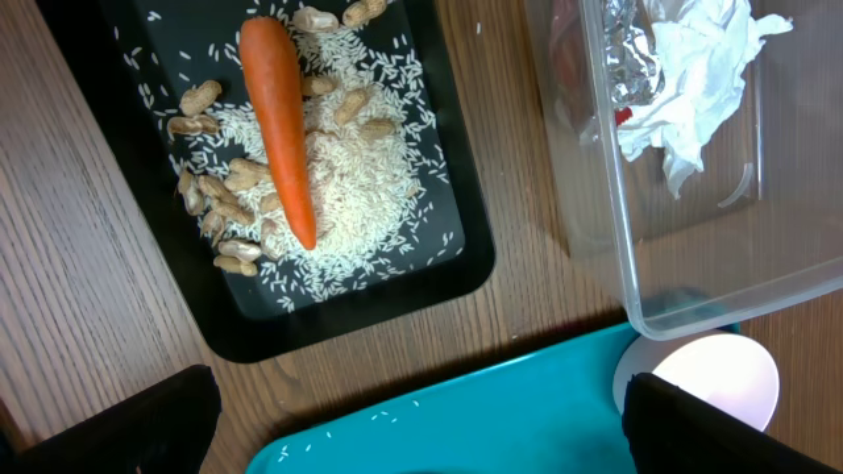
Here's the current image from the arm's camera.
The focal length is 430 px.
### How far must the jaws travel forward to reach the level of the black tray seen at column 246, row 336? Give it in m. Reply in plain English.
Looking down the gripper's axis, the fingertips are behind the black tray seen at column 246, row 336 by 0.158 m.

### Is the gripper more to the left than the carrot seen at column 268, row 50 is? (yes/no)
No.

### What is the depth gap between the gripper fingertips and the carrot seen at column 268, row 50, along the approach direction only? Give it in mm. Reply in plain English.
In the gripper's forward direction, the gap from the tips to the carrot seen at column 268, row 50 measures 178 mm.

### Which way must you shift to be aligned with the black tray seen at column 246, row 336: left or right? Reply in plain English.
To grasp the black tray seen at column 246, row 336, the jaws have to slide left.

